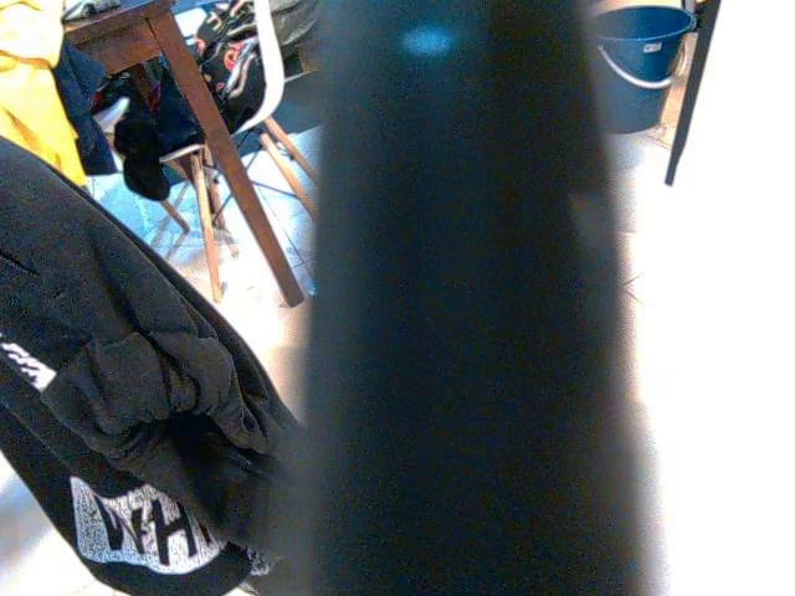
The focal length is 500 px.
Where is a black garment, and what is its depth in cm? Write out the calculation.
Pixel: (78, 73)
Edge pixels: (75, 49), (91, 174)
Apparent span = sqrt((91 - 75)^2 + (174 - 49)^2) = 126 px
Actual span: about 19.8 cm
Distance = focal length * actual span / apparent span = 500 * 19.8 / 126 = 78.6 cm
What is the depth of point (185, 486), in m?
0.327
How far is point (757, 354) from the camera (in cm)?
88.7
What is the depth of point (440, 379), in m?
0.103
